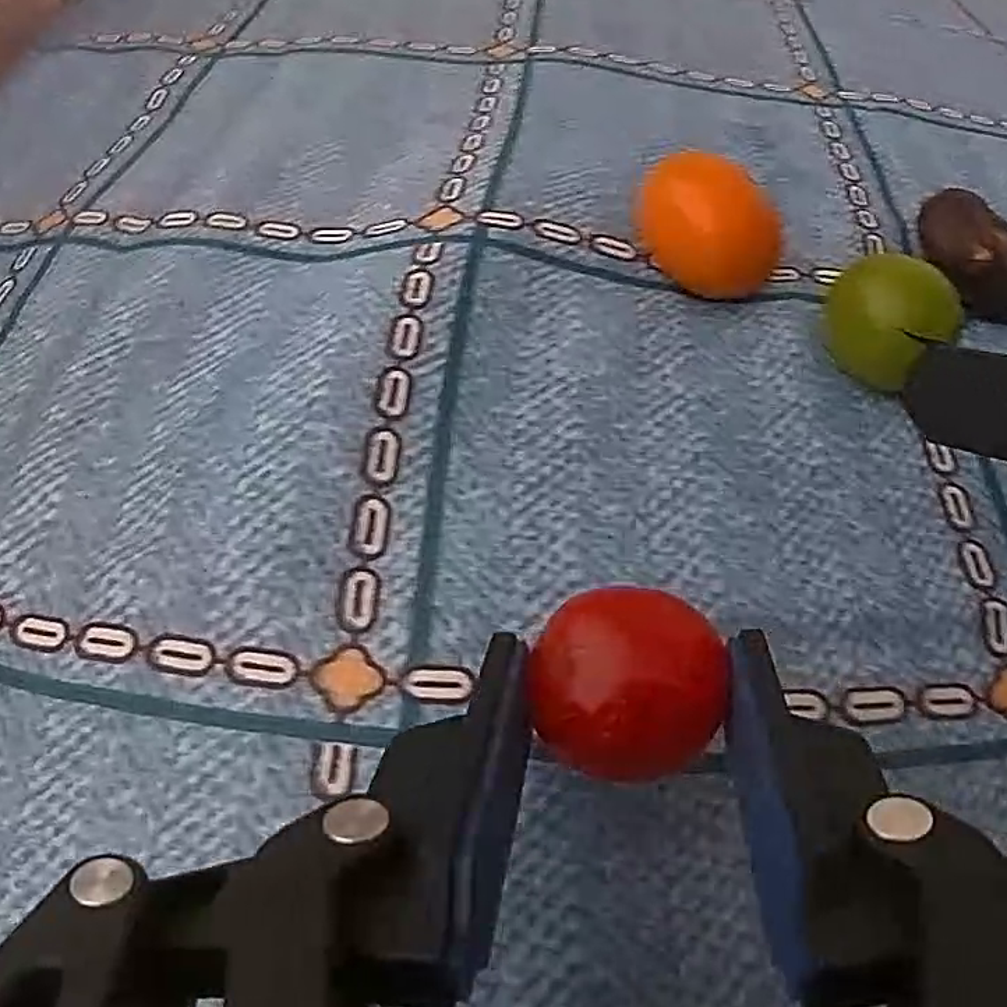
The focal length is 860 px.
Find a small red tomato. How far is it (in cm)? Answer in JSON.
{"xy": [624, 672], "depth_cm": 10.7}
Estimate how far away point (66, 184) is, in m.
0.23
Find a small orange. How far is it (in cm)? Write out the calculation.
Location: (709, 225)
Endpoints: (658, 162), (756, 289)
Size in pixels = sqrt((756 - 658)^2 + (289 - 162)^2) = 160 px
True size: about 4.2 cm
Depth = focal length * true size / size in pixels = 860 * 4.2 / 160 = 22.6 cm
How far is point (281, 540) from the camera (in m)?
0.15
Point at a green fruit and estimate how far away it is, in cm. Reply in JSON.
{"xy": [887, 307], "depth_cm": 19.4}
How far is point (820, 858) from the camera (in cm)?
7.1
